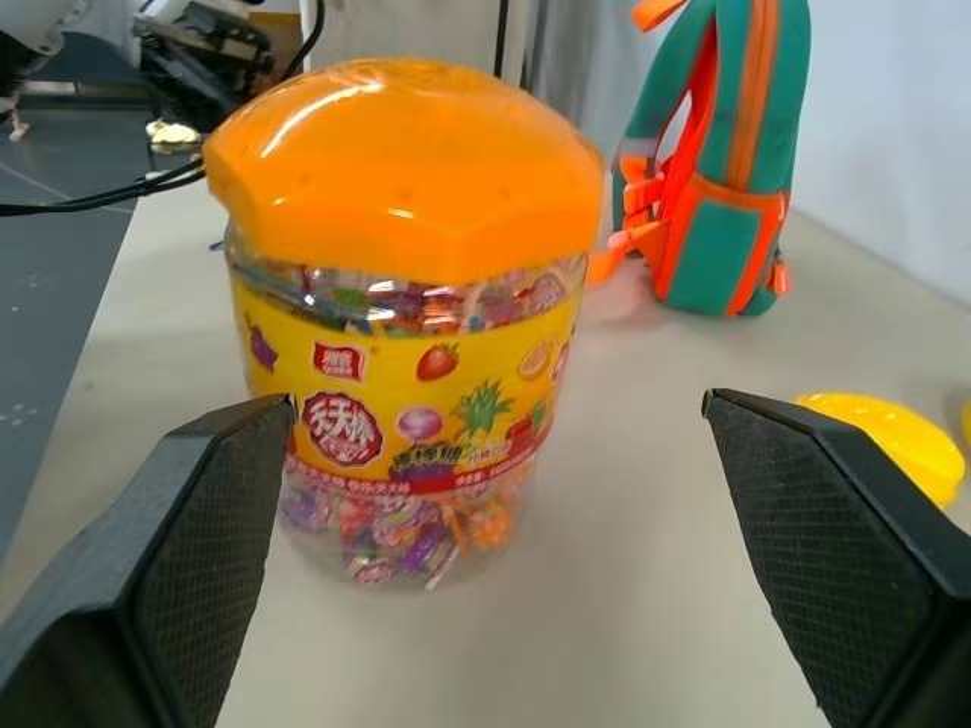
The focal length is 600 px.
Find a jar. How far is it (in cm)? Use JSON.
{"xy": [413, 203], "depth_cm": 15.2}
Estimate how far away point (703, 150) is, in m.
0.417
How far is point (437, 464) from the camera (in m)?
0.200
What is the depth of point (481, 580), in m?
0.262
